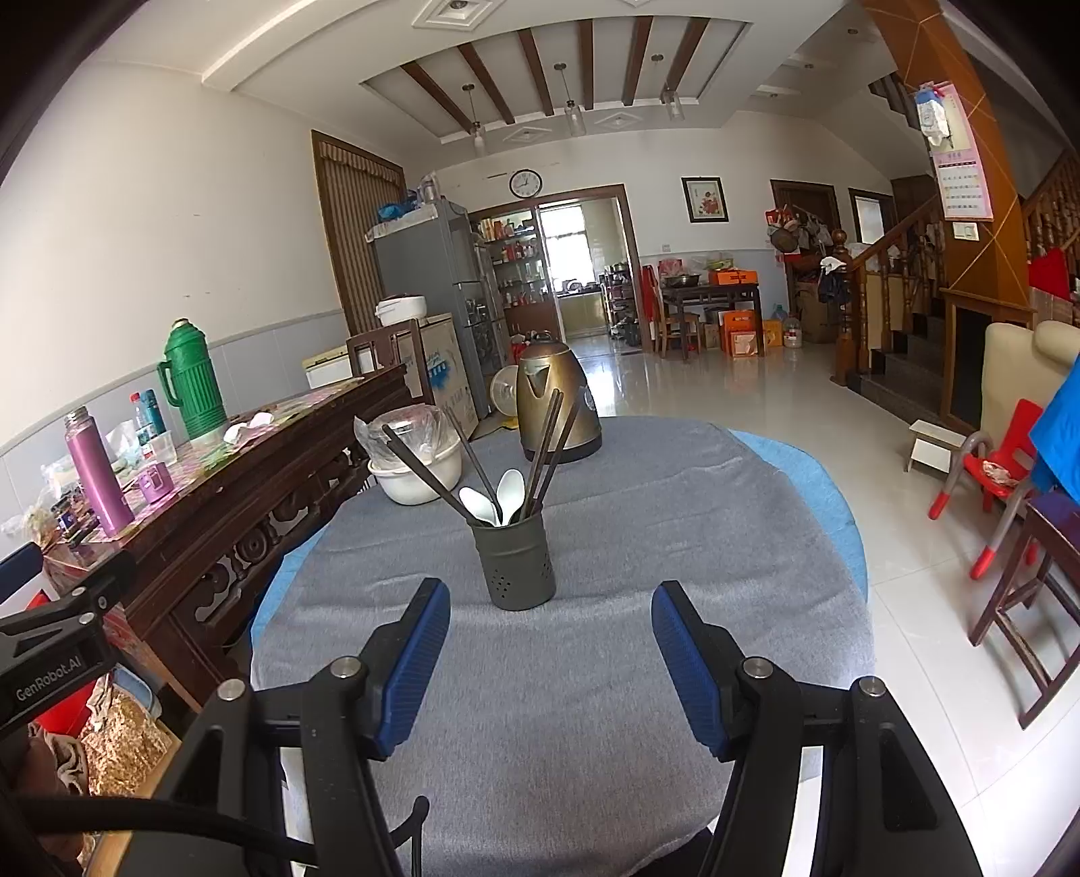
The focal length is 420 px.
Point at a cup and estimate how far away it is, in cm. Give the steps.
Pixel: (515, 558)
Edge pixels: (483, 571), (549, 553)
Apparent span = sqrt((549 - 483)^2 + (571 - 553)^2) = 68 px
Actual span ≈ 7.0 cm
Depth = focal length * actual span / apparent span = 420 * 7.0 / 68 = 43.2 cm
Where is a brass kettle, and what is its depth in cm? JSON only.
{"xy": [549, 366], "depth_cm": 69.9}
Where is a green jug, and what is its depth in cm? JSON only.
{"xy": [193, 391], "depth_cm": 71.9}
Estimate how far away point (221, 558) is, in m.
0.495
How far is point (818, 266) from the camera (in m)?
3.679
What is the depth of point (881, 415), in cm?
199.7
